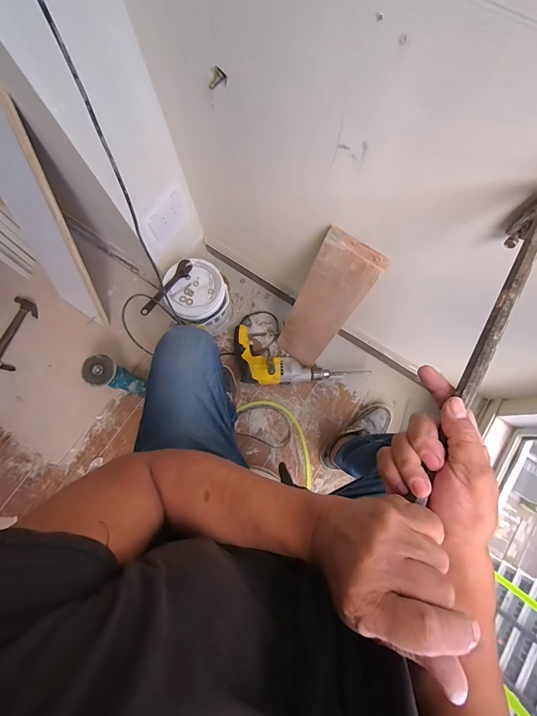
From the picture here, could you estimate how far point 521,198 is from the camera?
388 millimetres

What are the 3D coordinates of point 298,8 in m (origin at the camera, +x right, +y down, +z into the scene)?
(0.035, -0.409, 0.368)

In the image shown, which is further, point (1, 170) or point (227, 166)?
point (1, 170)

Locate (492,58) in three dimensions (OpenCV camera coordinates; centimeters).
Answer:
(21.6, -28.9, 30.4)

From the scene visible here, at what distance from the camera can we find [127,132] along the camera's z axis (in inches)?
23.72

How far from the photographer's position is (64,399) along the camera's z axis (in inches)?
39.89

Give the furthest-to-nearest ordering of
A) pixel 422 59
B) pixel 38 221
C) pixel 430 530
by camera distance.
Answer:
pixel 38 221
pixel 422 59
pixel 430 530

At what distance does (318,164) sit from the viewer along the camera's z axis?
1.766ft

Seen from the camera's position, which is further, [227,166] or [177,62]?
[227,166]

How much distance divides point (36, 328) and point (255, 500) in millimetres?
1085

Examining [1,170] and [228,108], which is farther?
[1,170]

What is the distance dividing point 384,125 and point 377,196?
0.400ft

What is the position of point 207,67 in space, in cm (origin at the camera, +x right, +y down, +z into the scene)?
(-9.6, -45.6, 49.5)

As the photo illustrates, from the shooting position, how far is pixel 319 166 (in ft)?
1.771

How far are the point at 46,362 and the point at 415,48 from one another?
1168mm

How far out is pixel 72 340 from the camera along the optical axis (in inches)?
40.50

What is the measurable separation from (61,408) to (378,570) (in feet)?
3.571

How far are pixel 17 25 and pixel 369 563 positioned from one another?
710mm

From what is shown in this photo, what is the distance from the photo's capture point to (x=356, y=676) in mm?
212

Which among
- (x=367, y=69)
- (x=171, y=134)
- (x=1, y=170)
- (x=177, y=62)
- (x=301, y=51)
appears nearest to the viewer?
(x=367, y=69)

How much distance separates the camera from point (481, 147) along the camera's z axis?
36.6 cm

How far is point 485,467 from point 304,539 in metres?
0.162

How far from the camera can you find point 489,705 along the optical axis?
249 mm
